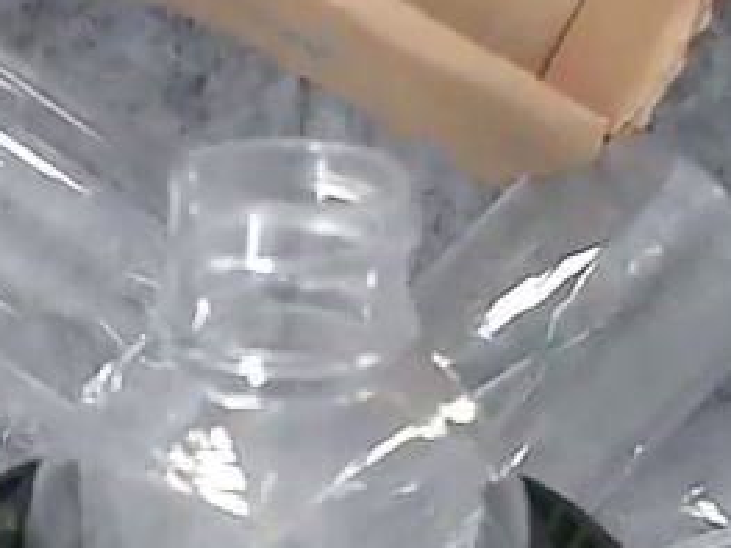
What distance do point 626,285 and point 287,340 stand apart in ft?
0.313

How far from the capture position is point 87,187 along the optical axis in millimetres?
200

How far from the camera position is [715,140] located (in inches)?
8.51

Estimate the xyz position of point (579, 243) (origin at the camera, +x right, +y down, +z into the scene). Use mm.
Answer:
(34, -5, 207)

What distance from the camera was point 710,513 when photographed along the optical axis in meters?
0.214

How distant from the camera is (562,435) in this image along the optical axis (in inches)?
8.27

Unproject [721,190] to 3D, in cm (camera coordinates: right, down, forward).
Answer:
(5.4, -1.3, 20.1)

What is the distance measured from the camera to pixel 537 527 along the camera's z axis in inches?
4.94

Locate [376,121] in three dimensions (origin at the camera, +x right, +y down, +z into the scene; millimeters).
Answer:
(2, -25, 205)

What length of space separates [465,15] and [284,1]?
0.168ft

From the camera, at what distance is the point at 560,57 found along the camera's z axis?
202 mm

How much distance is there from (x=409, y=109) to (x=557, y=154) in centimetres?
2.7

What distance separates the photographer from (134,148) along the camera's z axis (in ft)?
0.661

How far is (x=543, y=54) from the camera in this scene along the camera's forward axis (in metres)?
0.210

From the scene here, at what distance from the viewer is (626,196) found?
0.207 metres

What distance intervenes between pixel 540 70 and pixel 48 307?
3.49 inches

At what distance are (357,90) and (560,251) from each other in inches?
1.69
